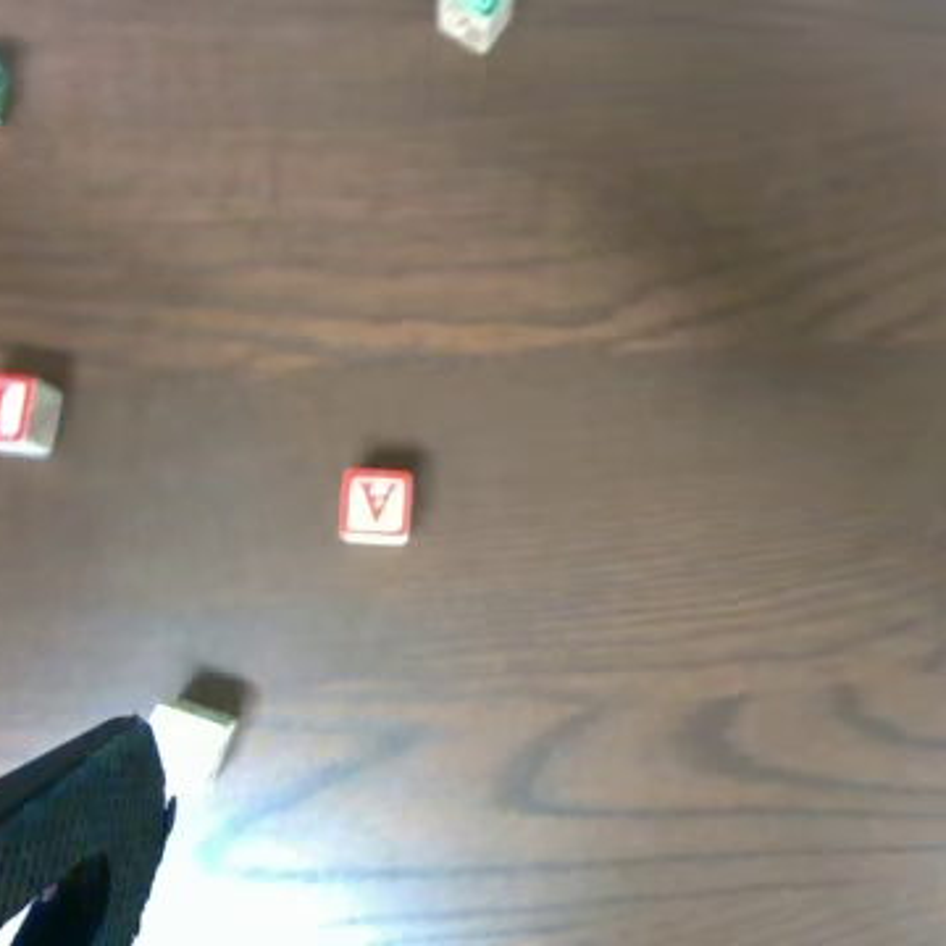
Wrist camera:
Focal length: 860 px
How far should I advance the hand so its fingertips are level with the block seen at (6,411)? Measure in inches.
10.7
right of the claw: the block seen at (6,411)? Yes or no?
no
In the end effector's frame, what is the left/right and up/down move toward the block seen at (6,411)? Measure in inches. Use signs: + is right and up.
-9.6, -2.3
